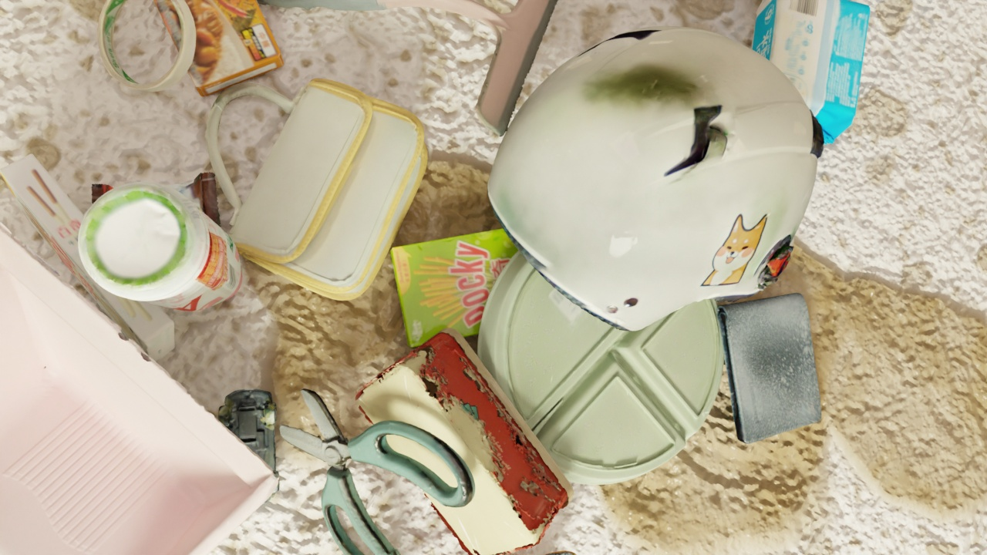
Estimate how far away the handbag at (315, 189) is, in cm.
57.4
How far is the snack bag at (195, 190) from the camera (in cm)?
55.9
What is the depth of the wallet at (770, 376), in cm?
62.4
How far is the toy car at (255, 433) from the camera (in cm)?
55.5
